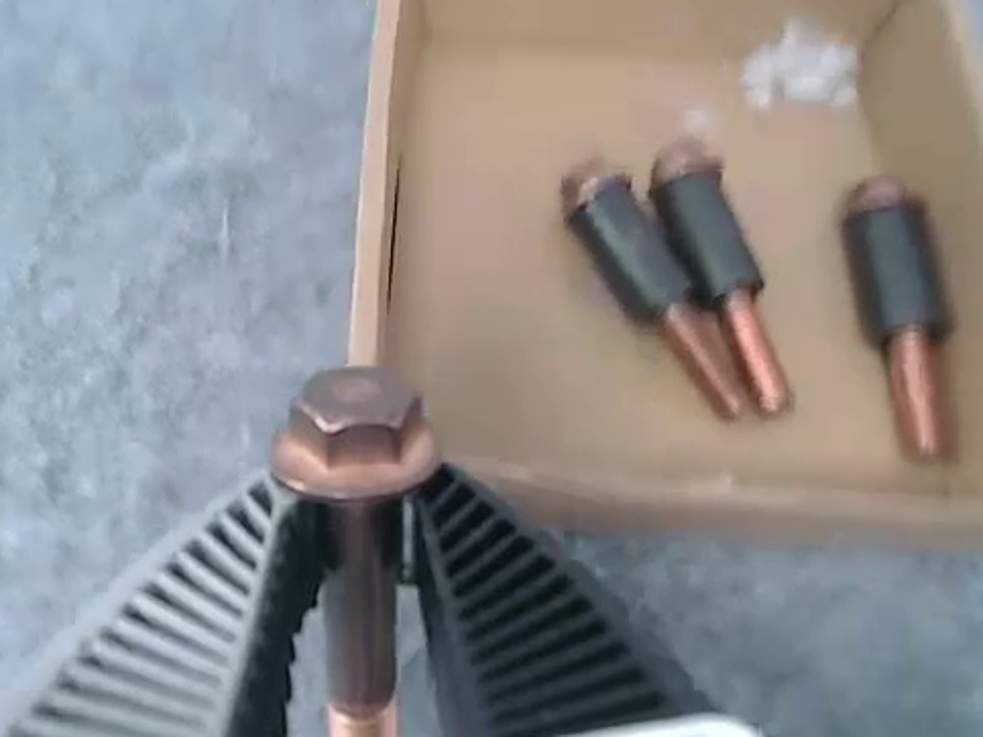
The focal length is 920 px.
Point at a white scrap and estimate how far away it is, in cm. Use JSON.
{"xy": [806, 68], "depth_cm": 26.9}
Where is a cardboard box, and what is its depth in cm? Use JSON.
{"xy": [536, 49], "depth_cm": 28.1}
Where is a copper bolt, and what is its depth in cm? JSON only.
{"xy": [355, 450], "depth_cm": 10.8}
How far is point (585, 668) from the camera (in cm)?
8.5
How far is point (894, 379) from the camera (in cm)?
22.6
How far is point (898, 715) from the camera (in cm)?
19.9
